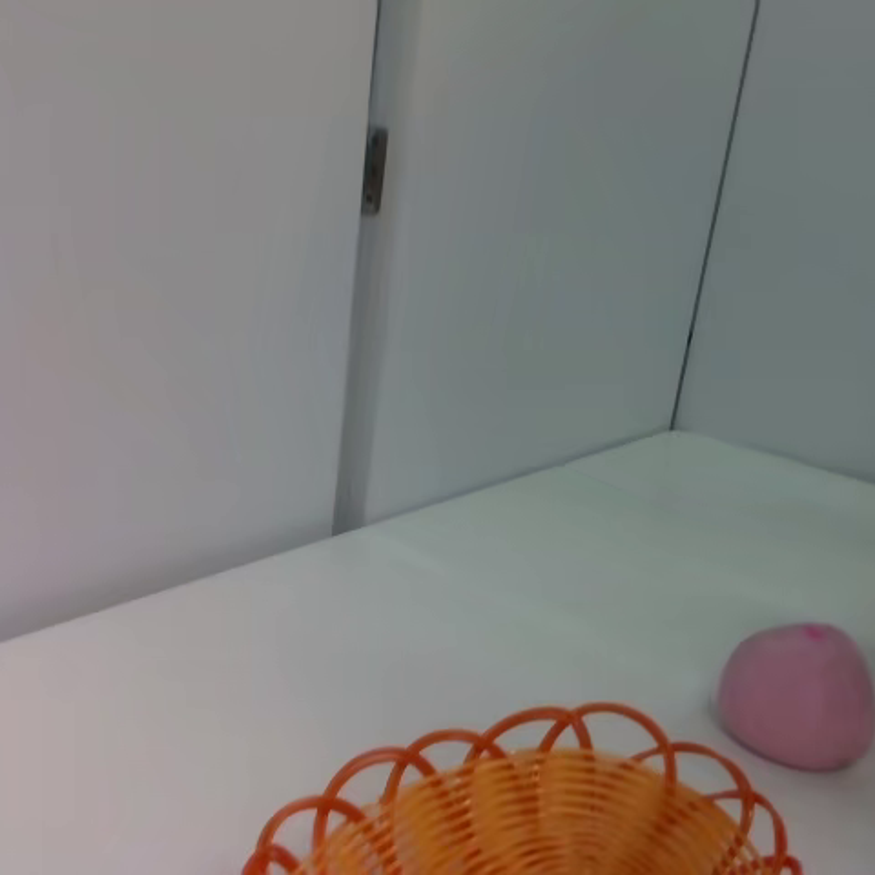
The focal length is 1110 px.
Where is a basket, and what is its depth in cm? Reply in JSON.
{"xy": [531, 810], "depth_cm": 36.3}
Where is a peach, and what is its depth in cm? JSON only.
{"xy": [801, 693], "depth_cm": 43.9}
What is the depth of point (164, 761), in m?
0.397
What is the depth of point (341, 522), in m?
0.624
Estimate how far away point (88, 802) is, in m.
0.370
